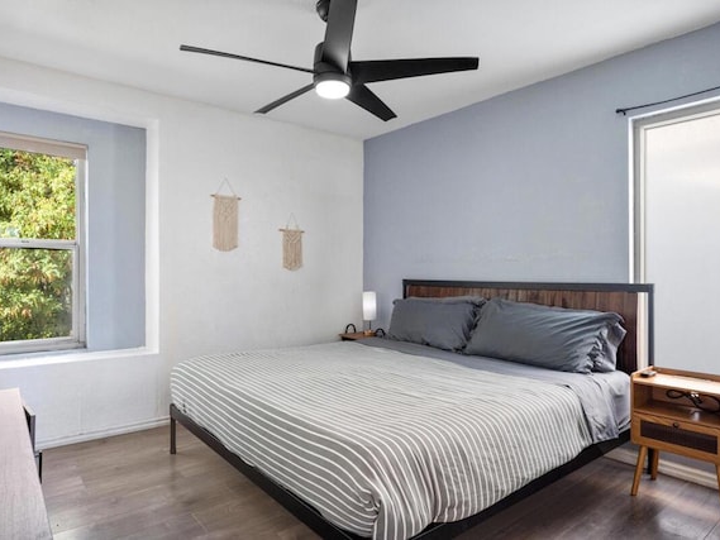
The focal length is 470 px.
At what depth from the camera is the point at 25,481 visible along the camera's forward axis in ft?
3.37

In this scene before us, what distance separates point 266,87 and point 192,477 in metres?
2.73

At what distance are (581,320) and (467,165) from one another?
166 cm

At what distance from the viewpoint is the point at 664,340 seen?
2911 mm

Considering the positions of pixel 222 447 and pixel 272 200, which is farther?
pixel 272 200

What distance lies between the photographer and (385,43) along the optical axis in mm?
2812

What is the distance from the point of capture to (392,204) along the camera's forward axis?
462 cm

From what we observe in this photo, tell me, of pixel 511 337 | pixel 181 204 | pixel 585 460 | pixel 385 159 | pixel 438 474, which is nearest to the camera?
pixel 438 474

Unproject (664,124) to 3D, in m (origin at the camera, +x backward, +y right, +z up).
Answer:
(-2.90, 1.87, 0.89)

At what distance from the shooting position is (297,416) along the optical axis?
1847 mm

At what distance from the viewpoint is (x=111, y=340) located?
3684 mm

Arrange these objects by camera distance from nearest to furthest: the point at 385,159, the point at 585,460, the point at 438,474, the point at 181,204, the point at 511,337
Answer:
1. the point at 438,474
2. the point at 585,460
3. the point at 511,337
4. the point at 181,204
5. the point at 385,159

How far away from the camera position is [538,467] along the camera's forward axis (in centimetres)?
200

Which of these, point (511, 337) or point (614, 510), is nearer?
point (614, 510)

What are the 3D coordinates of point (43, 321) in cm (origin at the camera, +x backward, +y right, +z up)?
(-347, -240, -39)

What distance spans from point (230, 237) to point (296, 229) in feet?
2.25

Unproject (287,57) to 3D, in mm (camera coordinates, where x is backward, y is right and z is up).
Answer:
(-2973, -463, 1362)

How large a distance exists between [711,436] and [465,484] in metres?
1.42

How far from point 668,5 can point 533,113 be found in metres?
1.10

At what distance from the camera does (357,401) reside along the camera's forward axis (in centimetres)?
208

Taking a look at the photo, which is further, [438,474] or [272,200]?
[272,200]

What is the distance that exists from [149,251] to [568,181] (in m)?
3.23

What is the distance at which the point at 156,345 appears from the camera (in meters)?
3.65
